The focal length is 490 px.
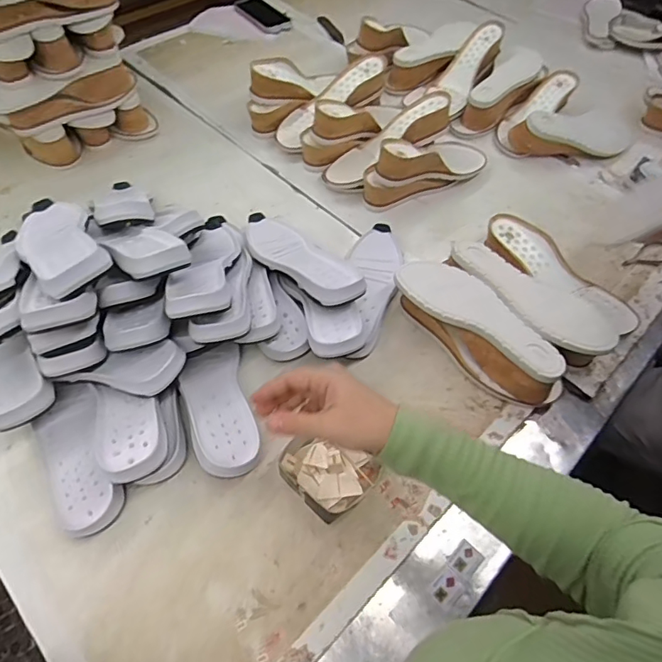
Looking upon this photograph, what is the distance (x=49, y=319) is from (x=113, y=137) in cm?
55.5

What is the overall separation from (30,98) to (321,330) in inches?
25.49

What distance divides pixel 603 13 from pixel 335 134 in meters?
0.853

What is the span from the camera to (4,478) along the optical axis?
23.27 inches

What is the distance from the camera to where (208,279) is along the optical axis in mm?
606

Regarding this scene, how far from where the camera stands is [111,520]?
548mm

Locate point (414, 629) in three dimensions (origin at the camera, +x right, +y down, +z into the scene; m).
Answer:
(0.089, 0.320, 0.529)

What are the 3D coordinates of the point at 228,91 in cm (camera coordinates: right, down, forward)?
(-23.0, -53.7, 110.7)

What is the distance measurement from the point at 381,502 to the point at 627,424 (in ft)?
1.824

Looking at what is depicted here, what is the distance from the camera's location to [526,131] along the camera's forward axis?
91.0cm

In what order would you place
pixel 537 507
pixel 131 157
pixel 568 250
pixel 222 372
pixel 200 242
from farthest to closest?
pixel 131 157
pixel 568 250
pixel 200 242
pixel 222 372
pixel 537 507

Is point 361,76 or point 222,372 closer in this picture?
point 222,372

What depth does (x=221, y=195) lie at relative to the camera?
882mm

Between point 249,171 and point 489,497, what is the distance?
2.418 feet

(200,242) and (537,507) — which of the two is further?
(200,242)

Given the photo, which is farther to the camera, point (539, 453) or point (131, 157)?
point (131, 157)

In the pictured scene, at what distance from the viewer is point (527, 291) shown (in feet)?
2.276

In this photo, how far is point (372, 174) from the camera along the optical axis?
2.739 ft

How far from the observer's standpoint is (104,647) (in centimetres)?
49.4

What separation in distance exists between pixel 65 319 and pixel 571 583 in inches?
21.45

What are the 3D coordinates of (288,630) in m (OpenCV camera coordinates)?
(-0.043, 0.306, 0.504)

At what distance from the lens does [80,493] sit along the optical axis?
1.835 feet

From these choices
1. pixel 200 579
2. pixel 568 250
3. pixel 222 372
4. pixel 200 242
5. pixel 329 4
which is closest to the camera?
pixel 200 579
